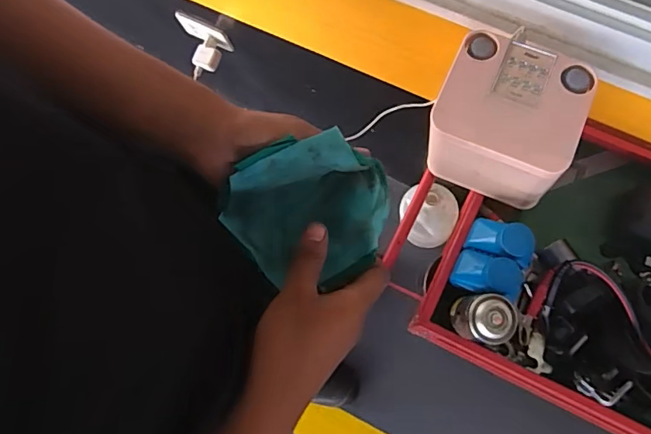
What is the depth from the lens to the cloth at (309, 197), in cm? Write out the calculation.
Edges: (219, 212), (389, 212)
Real size parallel to the image plane: about 14.0 cm
Apparent size = 389 - 219 = 170 px
Focal length: about 500 px
Depth = focal length * real size / apparent size = 500 * 14.0 / 170 = 41.2 cm
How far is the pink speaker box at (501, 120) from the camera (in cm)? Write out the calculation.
Edges: (538, 47), (483, 196)
Real size parallel to the image plane: about 19.1 cm
Apparent size = sqrt((538 - 483)^2 + (196 - 47)^2) = 159 px
Depth = focal length * real size / apparent size = 500 * 19.1 / 159 = 60.1 cm
